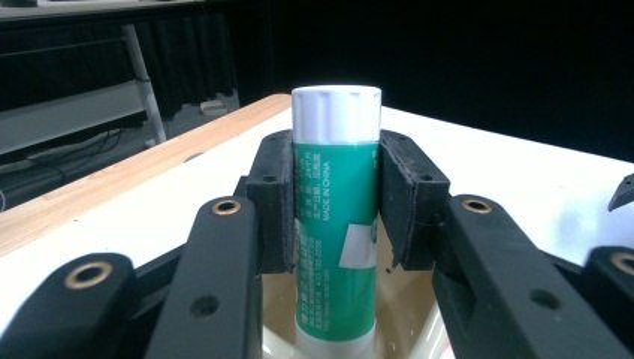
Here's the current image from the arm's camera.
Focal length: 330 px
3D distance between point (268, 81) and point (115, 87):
0.78 m
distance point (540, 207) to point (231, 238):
0.34 m
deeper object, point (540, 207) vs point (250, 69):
Point (250, 69)
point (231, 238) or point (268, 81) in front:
Point (231, 238)
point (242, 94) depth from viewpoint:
1.42 m
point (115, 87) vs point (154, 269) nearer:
Point (154, 269)
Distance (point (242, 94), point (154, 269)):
1.43 m
